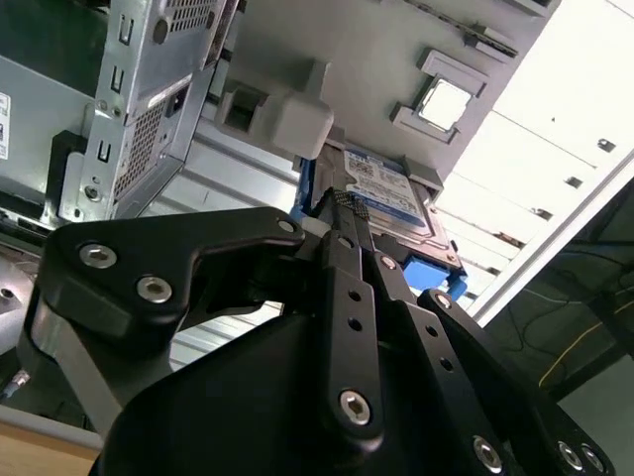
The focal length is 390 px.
Prompt: How far back from the lens is the disk at <389, 193>, in centimeters? Roughly is fine.
Response: 29 cm

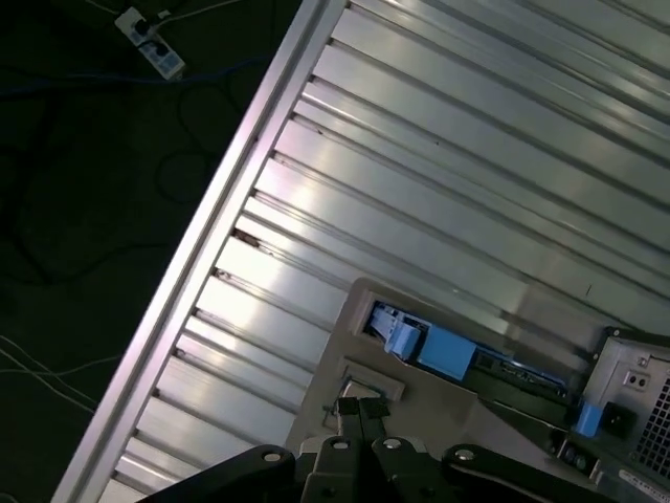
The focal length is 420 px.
Prompt: How far back from the lens is the dark floor at <85, 211>, in centimeters? Roughly is fine.
Response: 119 cm

